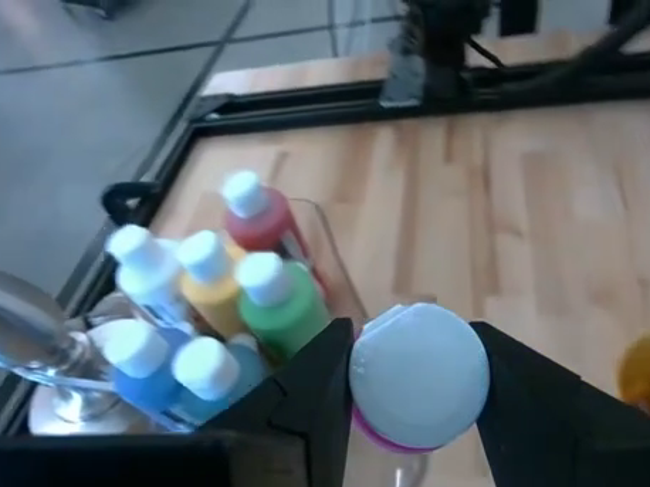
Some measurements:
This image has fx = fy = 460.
- If you covered the half of the photo that doesn't show the white cap @ 205,364, which half would stay visible, left or right? Answer in JSON.
- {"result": "left"}
- Moving the white cap @ 205,364 the greatest distance sideways to touch a side border, which border, right or left, would it touch? Answer in JSON.
- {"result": "right"}
